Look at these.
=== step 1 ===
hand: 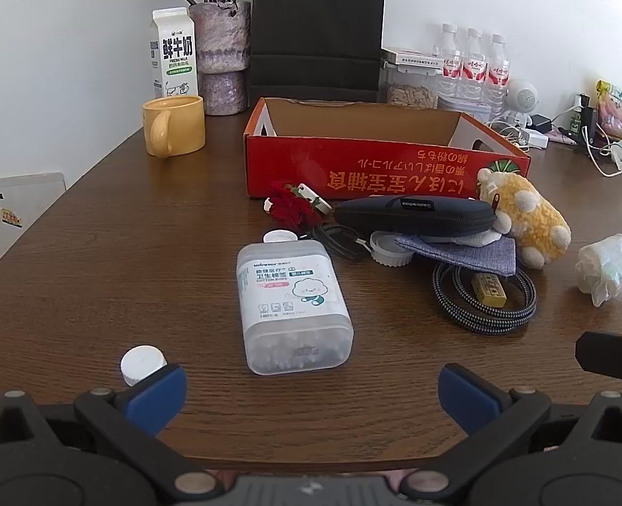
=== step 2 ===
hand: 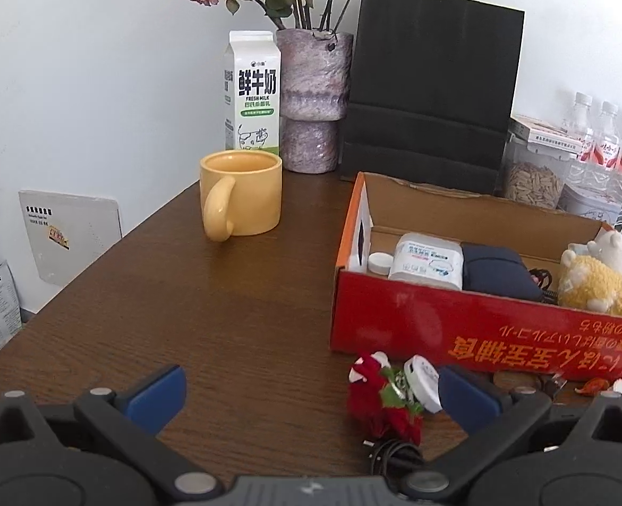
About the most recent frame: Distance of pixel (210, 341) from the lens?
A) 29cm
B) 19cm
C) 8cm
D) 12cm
A
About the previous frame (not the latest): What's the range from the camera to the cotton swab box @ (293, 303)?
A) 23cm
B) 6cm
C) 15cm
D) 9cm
A
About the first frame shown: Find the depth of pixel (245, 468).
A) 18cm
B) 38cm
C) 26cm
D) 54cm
A
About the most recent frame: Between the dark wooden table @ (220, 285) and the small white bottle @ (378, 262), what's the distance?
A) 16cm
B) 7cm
A
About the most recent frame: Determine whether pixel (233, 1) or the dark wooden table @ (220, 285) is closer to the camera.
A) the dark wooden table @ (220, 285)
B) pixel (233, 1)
A
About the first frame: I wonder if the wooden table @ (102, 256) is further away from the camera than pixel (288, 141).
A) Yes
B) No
B
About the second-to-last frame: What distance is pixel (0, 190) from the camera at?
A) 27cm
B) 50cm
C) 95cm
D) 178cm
C
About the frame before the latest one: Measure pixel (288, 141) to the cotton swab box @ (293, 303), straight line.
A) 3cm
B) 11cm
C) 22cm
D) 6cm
C
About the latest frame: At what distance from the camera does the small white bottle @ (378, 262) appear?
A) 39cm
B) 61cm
A
